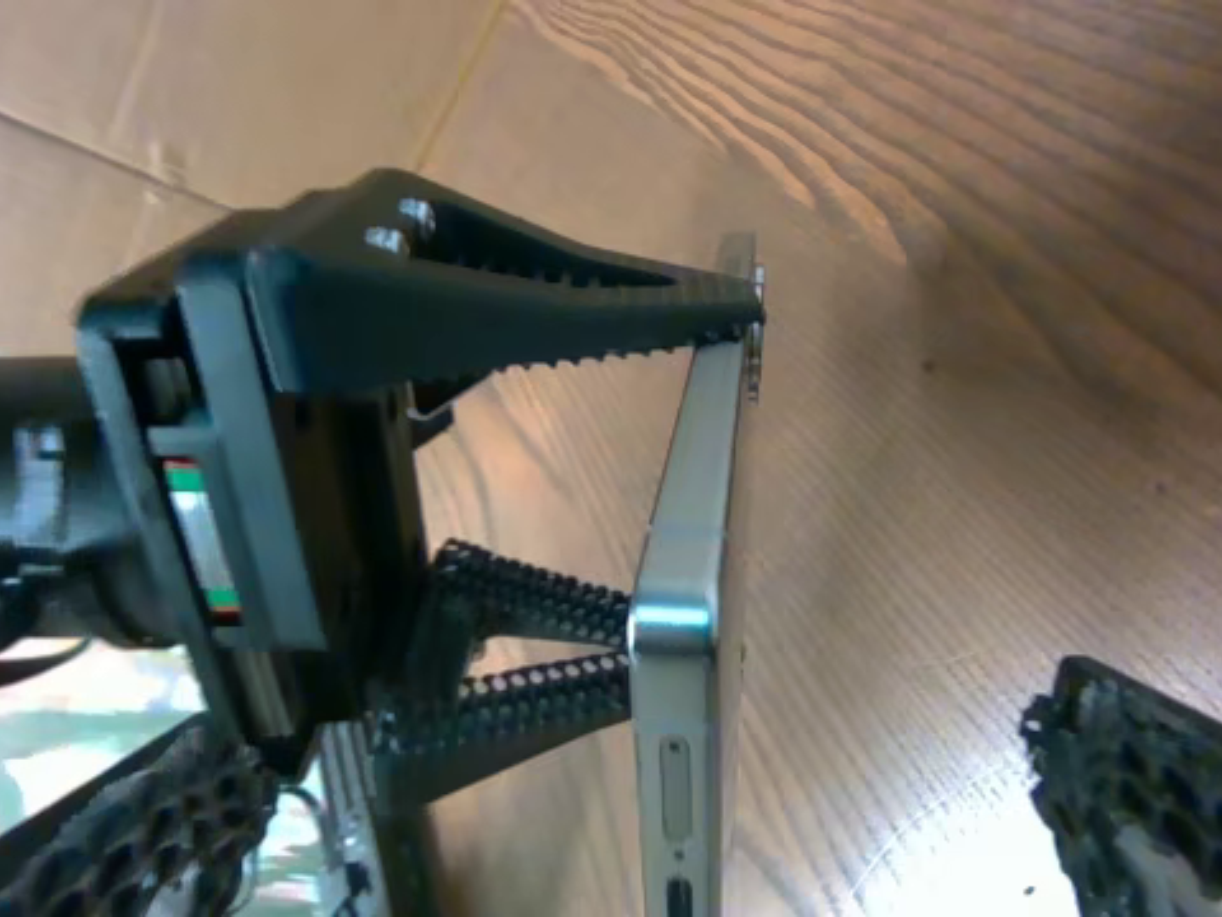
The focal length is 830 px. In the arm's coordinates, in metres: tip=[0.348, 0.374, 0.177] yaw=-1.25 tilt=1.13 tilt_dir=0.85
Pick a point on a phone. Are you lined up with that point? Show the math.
Phone: at (686, 648)
Spot straight below the gripper: (1145, 820)
Error right in the picture ~ 0.022 m (as if seen from straight overhead; perspective puts the point's pixel left of the landing spot)
Error up in the picture ~ 0.007 m
Picture right, in the arm's axes = (cos(yaw), sin(yaw)) = (cos(-1.25), sin(-1.25)) = (0.315, -0.949)
Picture up, in the arm's axes = (-sin(yaw), cos(yaw)) = (0.949, 0.315)
Move = error right * picture right + error up * picture up = 0.022 * (0.315, -0.949) + 0.007 * (0.949, 0.315) = (0.014, -0.019) m
Target = tip + move = (0.348, 0.374) + (0.014, -0.019) = (0.362, 0.355) m
Distance to move = sqrt(0.014**2 + (-0.019)**2) = 0.024 m
Lined up (within 0.02 m)? 0.024 >= 0.02, so no
